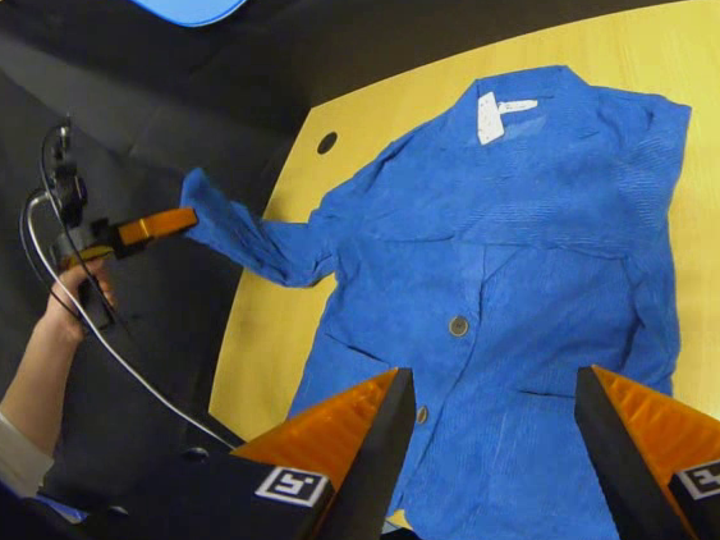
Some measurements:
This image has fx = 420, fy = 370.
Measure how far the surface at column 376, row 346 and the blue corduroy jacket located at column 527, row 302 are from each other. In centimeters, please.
19.3 centimeters

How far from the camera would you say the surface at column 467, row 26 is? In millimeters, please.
507 millimeters

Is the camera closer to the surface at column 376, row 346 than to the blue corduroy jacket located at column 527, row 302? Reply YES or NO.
NO

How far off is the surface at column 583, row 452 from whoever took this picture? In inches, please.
10.3 inches

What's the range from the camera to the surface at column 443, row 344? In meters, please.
0.408 meters

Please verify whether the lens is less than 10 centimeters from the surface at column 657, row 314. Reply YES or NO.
NO

